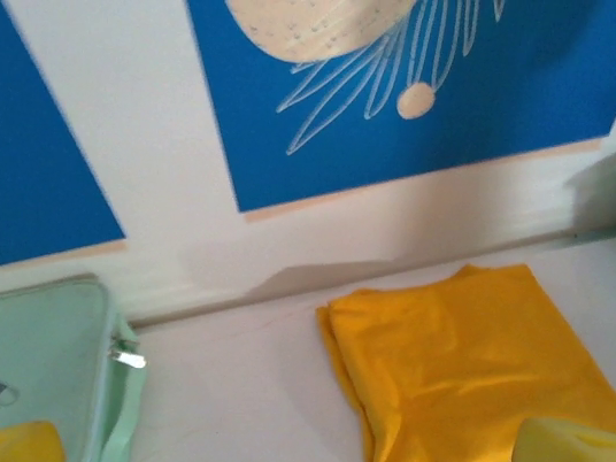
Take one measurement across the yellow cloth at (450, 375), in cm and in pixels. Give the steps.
True span ≈ 23.6 cm
Edge pixels: (349, 400), (581, 345)
Span in pixels = √((581 − 349)² + (400 − 345)²) = 238 px
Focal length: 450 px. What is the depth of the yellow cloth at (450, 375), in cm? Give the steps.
Distance = focal length × true span / span in pixels = 450 × 23.6 / 238 = 44.6 cm
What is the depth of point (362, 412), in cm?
44.2
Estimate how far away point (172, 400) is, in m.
0.490
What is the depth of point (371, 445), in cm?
42.3
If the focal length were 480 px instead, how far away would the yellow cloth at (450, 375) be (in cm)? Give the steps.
Distance = focal length × true span / span in pixels = 480 × 23.6 / 238 = 47.6 cm
